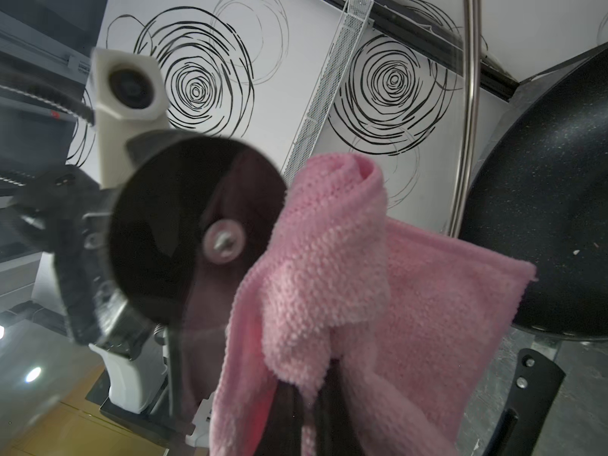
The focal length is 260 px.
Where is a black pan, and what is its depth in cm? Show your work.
Location: (583, 198)
Endpoints: (570, 71), (570, 339)
Size in the image = 339 − 71 = 268 px
Actual size ≈ 29.6 cm
Distance = focal length × actual size / size in the image = 260 × 29.6 / 268 = 28.7 cm
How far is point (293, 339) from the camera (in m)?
0.065
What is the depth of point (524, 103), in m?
0.496
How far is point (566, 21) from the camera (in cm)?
42.1
